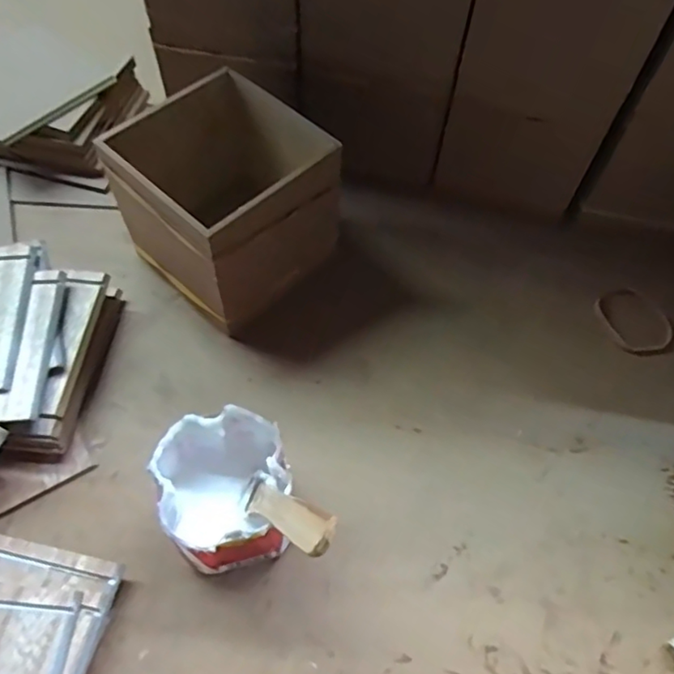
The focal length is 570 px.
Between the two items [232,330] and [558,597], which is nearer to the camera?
[558,597]

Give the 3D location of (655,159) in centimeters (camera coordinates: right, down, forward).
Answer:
(26.6, -14.8, 48.3)

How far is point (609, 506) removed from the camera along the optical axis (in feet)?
1.179

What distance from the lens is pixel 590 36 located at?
0.457 m

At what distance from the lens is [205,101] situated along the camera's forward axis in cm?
40.7

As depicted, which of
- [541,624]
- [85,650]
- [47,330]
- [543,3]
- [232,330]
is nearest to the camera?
[85,650]

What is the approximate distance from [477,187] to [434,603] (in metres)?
0.358

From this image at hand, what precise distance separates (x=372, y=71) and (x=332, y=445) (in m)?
0.291

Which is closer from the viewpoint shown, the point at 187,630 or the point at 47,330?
the point at 187,630

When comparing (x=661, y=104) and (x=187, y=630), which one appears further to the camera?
(x=661, y=104)

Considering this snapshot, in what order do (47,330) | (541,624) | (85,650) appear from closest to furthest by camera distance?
1. (85,650)
2. (541,624)
3. (47,330)

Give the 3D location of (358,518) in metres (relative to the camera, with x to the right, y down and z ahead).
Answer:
(0.013, 0.112, 0.352)

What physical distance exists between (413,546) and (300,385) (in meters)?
0.129

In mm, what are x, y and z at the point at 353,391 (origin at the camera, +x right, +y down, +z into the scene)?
(11, 38, 397)

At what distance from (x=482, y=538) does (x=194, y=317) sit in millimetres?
250

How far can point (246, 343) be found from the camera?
0.416 m

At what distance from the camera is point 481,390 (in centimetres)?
40.1

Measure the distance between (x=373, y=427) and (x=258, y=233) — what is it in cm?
14.8

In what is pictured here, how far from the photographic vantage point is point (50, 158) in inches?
18.65

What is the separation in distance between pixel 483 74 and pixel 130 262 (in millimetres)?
326

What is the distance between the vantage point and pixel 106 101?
48.6 centimetres

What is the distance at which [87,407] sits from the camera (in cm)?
38.0

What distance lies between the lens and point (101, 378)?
1.296 ft
